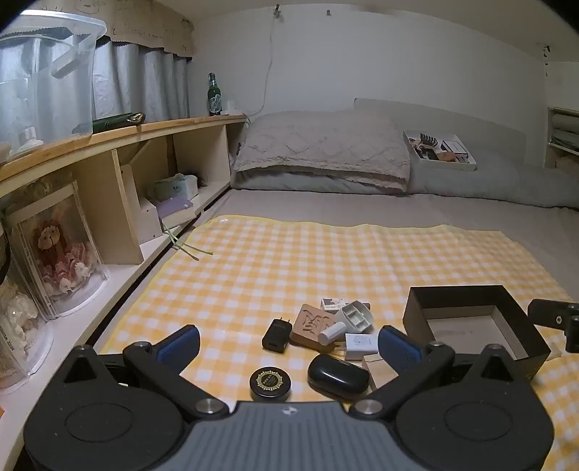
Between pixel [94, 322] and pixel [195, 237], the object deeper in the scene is pixel [195, 237].
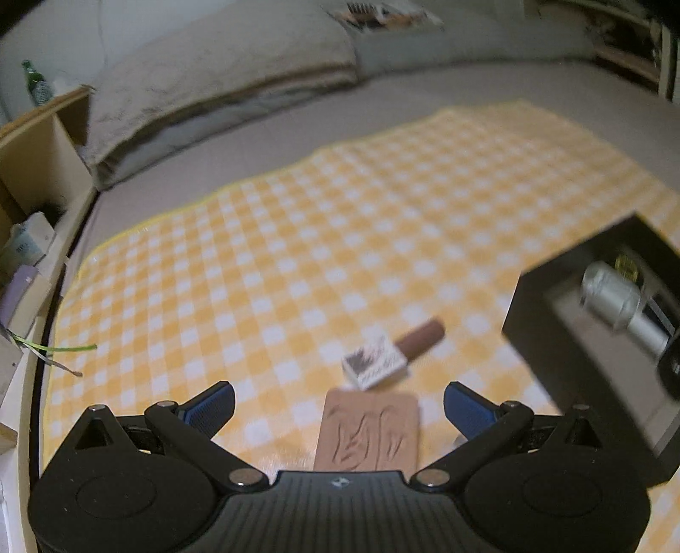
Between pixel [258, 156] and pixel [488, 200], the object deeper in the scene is pixel [258, 156].
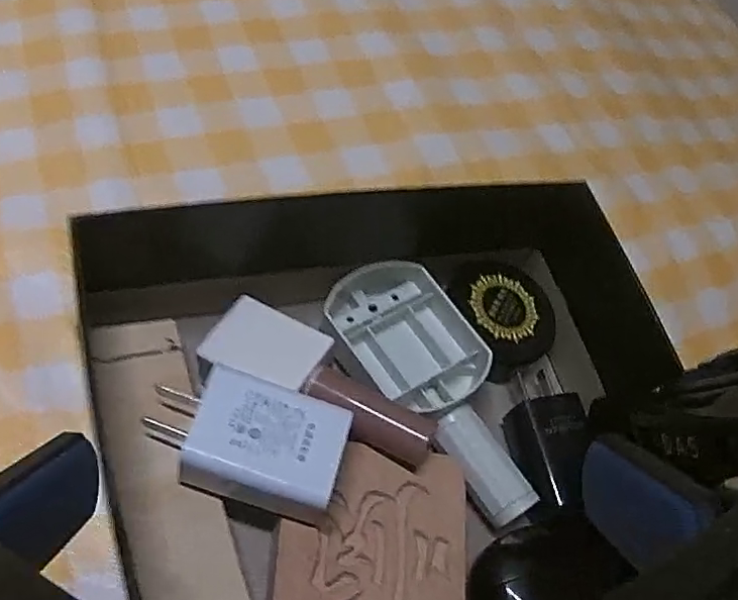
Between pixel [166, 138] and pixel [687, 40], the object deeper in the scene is pixel [687, 40].
